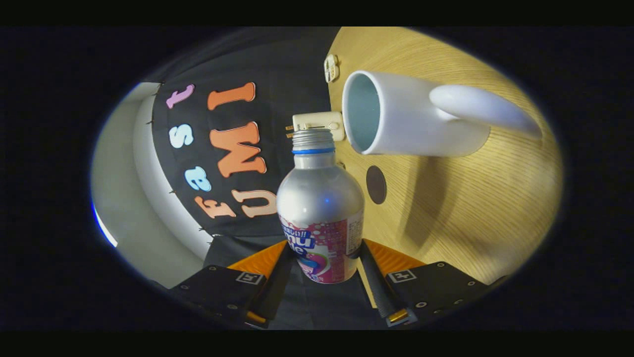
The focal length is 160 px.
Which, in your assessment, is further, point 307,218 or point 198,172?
point 198,172

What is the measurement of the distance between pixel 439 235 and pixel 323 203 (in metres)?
0.13

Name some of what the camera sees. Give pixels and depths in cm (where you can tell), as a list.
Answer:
- blue ring (313, 151)
- white cup (396, 118): 7.0 cm
- silver bottle (320, 199): 9.9 cm
- white curved panel (149, 188)
- wooden table (470, 208)
- small dark round coaster (376, 184)

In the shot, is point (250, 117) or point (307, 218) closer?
point (307, 218)

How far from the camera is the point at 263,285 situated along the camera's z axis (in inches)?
2.71

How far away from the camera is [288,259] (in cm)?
12.4

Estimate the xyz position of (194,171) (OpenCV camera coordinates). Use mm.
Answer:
(-836, -106, 841)

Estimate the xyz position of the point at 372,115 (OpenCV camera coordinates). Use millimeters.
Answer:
(43, -66, 118)

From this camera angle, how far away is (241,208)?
41.36 inches

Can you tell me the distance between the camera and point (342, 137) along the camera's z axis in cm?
48.8

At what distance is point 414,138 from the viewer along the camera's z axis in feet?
0.26

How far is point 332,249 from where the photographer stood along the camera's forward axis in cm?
11.0

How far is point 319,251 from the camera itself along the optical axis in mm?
110

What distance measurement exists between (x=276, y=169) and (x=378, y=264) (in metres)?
0.89

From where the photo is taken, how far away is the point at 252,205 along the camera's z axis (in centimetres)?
103.8

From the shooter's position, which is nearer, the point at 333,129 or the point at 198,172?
the point at 333,129

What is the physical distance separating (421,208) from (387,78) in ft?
0.53

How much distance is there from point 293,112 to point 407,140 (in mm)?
801
